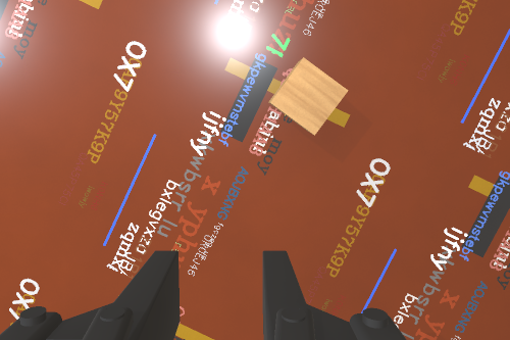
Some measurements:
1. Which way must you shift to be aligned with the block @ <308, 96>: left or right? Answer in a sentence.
To line up with the block @ <308, 96>, the gripper must shift right.
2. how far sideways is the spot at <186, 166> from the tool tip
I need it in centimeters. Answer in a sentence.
Seen from the wrist camera, the spot at <186, 166> is offset from the fingertips by 3.2 cm to the left.
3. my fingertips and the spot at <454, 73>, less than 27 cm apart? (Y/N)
Y.
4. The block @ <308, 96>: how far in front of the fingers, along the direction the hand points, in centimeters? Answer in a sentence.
In the gripper's forward direction, the gap from the tips to the block @ <308, 96> measures 11.0 cm.
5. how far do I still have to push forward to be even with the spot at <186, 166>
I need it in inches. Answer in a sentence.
Moving straight along its axis, the tool tip reaches the level of the spot at <186, 166> after 5.4 in.
